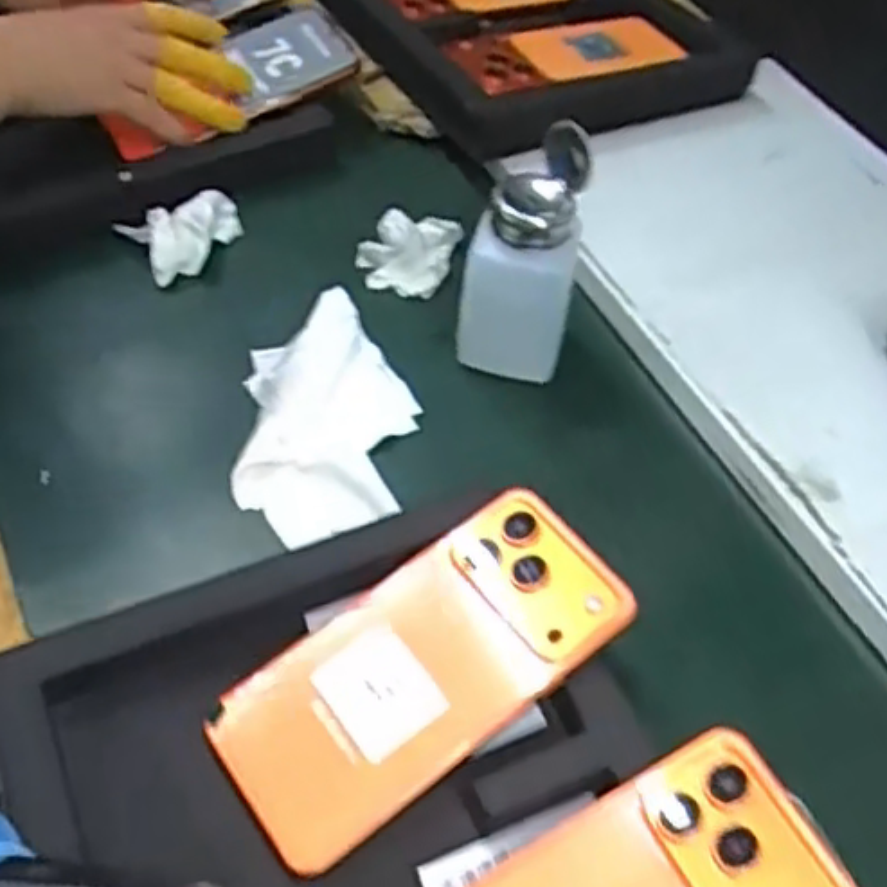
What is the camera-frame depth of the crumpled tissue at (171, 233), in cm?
61.4
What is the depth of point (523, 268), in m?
0.516
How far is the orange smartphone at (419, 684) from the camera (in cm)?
41.7
